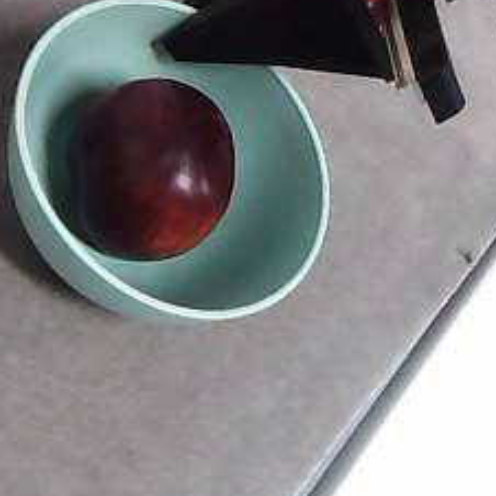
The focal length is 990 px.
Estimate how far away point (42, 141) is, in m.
0.369
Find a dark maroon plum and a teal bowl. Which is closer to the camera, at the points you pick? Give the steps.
Dark maroon plum: at (152, 148), depth ≈ 33.7 cm
Teal bowl: at (260, 251), depth ≈ 37.7 cm
Compare the depths: 33.7 < 37.7
Closer: dark maroon plum
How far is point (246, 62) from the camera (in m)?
0.375
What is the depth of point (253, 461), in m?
0.387
